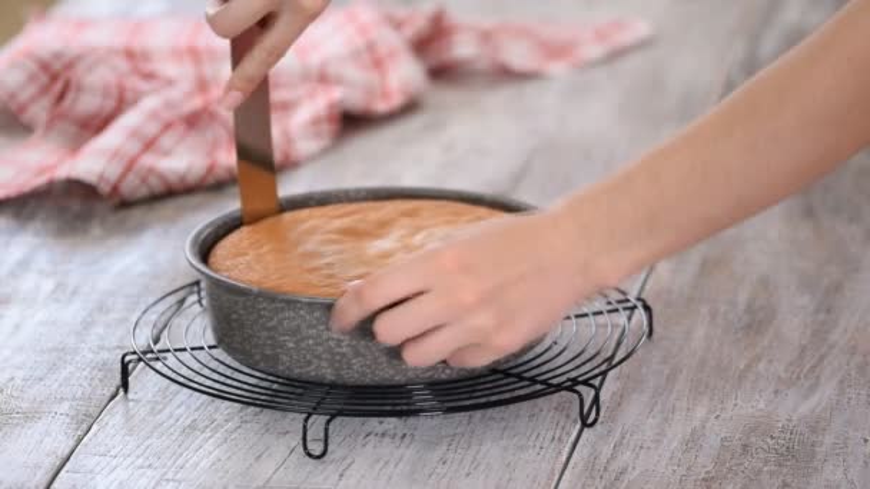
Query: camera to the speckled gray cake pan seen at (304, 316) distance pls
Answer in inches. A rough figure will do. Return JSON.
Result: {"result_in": 45}
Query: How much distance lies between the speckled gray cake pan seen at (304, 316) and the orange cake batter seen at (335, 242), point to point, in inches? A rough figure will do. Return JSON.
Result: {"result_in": 5}
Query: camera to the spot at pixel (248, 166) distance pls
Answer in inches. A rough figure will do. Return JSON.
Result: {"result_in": 50}
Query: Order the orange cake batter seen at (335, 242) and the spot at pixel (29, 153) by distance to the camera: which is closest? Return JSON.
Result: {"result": "orange cake batter seen at (335, 242)"}
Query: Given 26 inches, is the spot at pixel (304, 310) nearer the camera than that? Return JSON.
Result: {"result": false}
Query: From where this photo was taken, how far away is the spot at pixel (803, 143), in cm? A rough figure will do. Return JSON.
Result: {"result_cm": 103}
